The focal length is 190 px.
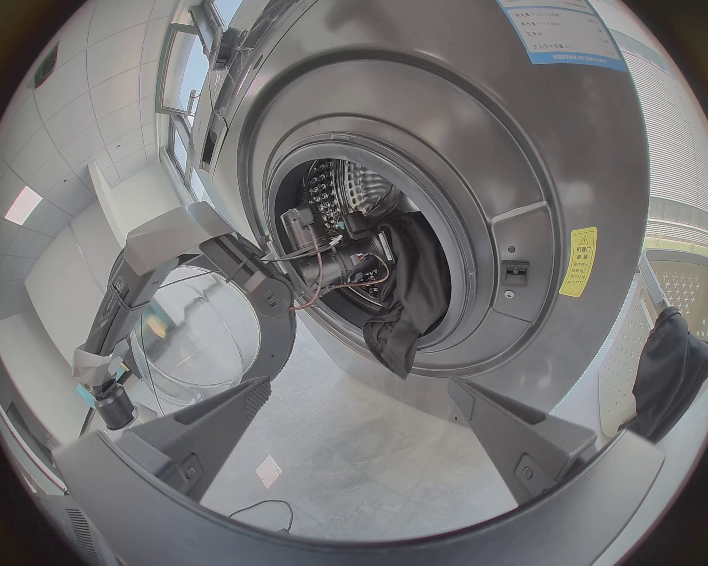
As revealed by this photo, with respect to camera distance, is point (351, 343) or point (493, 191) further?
point (351, 343)

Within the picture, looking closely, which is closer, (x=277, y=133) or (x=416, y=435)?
(x=277, y=133)

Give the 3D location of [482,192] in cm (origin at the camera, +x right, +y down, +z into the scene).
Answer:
(8.6, -6.1, 10.7)

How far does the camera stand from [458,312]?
179 millimetres

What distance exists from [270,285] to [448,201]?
0.677ft

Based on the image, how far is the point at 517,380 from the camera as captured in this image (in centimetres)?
17.3

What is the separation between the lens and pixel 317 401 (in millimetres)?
600

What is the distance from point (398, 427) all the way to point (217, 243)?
57.6 cm

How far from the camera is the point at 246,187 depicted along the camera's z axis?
0.273 metres

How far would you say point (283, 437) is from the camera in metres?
0.515

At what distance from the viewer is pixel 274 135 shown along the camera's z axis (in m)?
0.176

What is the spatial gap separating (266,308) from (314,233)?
114 millimetres

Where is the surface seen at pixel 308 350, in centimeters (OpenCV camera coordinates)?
(-21.7, 31.6, 84.4)

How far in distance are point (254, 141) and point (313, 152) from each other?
0.114m

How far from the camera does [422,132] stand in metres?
0.105

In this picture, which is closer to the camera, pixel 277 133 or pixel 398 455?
pixel 277 133

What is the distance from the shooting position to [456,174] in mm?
111
